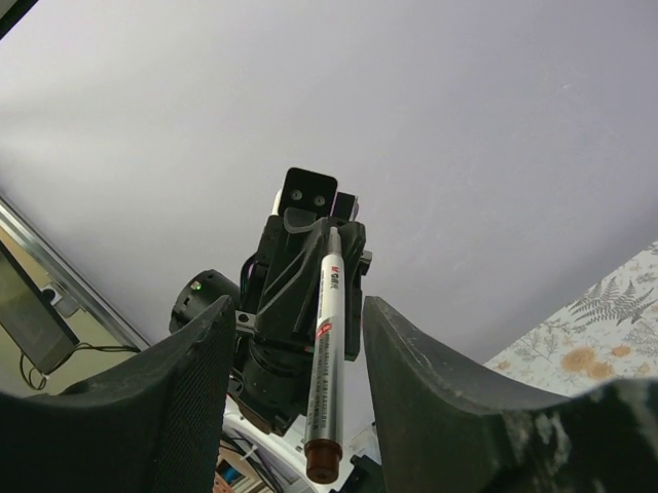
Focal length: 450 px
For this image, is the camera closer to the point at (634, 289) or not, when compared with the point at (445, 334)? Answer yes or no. Yes
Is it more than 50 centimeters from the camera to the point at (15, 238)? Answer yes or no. Yes
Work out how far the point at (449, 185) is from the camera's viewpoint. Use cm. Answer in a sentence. It's 74.6 centimeters away.
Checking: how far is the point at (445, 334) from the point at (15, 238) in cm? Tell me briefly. ~76.8 centimeters
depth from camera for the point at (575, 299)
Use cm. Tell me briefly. Depth: 74.2 centimeters.
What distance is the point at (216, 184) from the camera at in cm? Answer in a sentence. That's 73.3 centimeters.
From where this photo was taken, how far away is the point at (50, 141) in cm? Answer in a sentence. I'd say 70.8 centimeters.
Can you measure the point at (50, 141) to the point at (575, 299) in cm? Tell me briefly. Around 90.1 centimeters.
